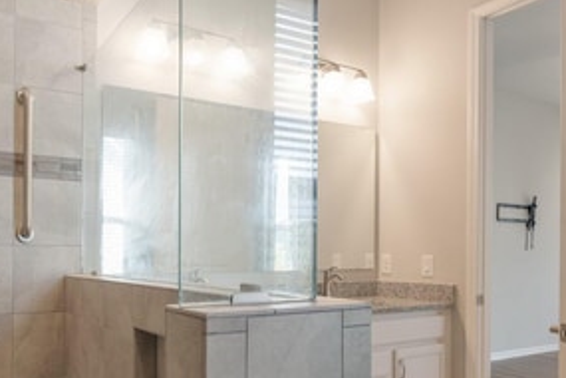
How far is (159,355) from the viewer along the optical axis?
1368 millimetres

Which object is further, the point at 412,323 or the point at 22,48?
the point at 412,323

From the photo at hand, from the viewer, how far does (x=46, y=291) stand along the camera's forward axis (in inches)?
80.0

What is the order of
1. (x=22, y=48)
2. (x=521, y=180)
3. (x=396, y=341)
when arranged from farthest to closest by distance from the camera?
(x=521, y=180) > (x=396, y=341) > (x=22, y=48)

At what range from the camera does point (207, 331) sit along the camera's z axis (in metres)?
0.94

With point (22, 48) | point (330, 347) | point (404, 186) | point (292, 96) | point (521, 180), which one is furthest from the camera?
point (521, 180)

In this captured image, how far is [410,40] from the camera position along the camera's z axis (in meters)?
3.30

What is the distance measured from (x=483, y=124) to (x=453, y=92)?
24cm

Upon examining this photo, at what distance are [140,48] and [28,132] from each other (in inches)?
23.2

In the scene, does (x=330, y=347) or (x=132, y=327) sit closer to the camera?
(x=330, y=347)

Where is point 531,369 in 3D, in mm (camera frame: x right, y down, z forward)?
(2442, 1841, 5118)

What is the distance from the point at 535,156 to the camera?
629cm

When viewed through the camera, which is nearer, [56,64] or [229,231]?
[229,231]

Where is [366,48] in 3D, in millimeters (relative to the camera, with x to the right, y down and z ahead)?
(484, -837, 3441)

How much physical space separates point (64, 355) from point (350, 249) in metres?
1.79

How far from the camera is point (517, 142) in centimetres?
611

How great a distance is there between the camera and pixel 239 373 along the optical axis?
96 centimetres

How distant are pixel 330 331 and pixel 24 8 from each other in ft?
6.45

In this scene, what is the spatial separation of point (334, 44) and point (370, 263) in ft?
4.43

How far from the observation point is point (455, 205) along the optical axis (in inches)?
113

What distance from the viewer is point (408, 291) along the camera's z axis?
3.03 metres

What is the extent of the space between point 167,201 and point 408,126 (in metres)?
2.03

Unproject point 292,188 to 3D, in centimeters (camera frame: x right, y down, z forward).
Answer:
(2, 1, 129)
